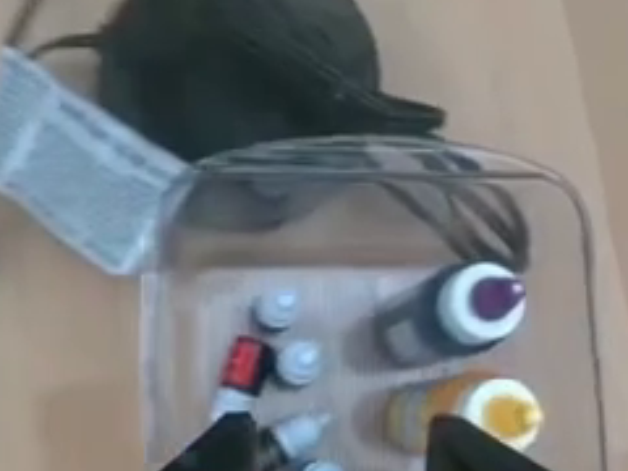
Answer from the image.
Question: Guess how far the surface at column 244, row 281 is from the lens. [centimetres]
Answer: 39

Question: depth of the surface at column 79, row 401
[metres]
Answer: 0.36

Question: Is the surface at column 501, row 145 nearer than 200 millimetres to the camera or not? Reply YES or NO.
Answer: NO

